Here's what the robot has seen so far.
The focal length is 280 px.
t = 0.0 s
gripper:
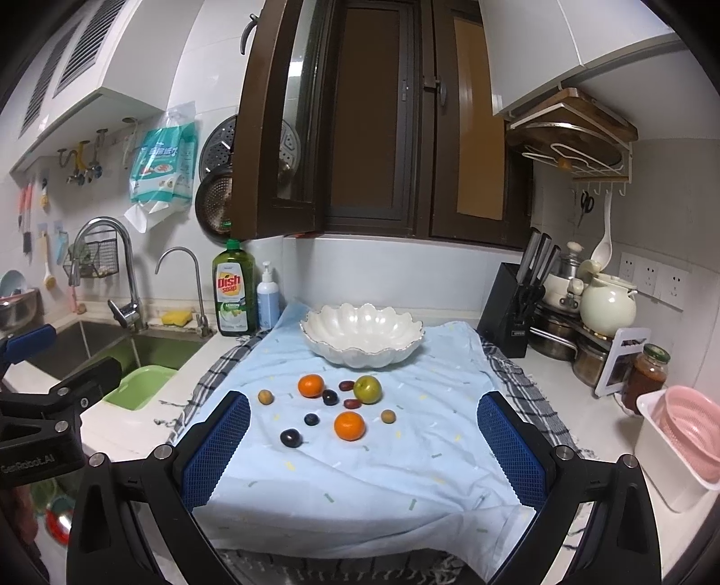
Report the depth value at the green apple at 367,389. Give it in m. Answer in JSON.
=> {"answer_m": 0.446}
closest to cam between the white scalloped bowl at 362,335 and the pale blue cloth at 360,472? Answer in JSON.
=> {"answer": "pale blue cloth"}
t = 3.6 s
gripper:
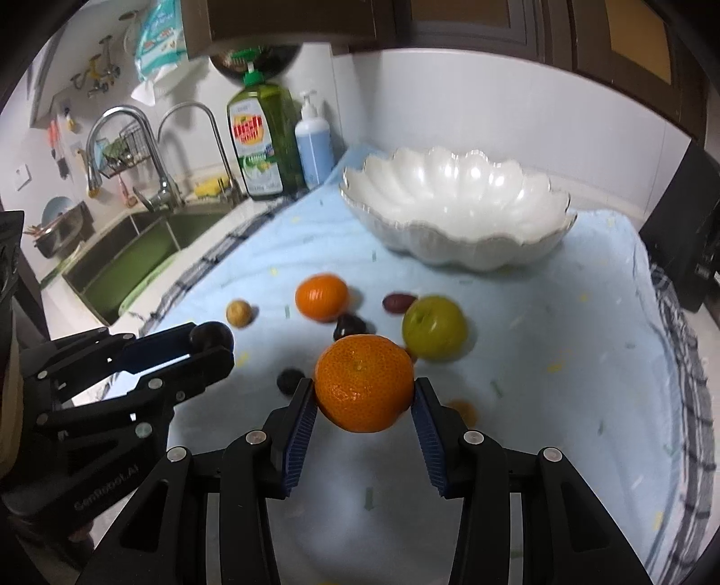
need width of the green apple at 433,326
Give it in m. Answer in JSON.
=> {"answer_m": 0.047}
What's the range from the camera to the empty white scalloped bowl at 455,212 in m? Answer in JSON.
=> {"answer_m": 0.346}
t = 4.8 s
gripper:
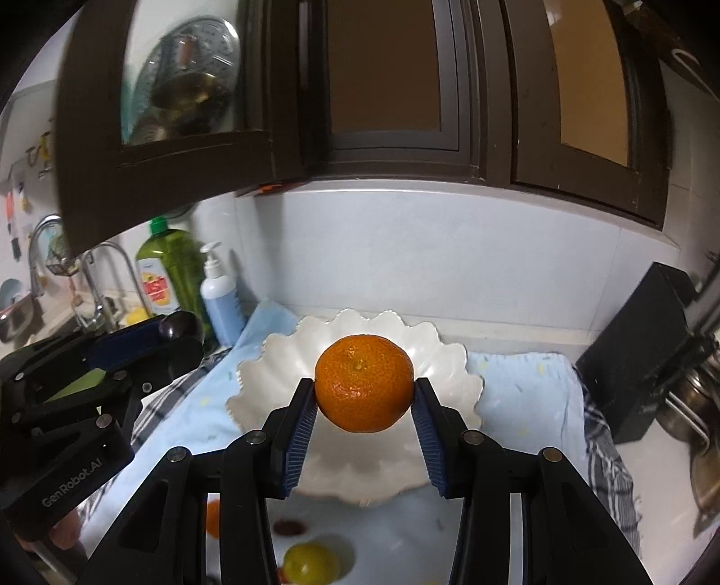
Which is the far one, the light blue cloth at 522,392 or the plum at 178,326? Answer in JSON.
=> {"answer": "light blue cloth"}
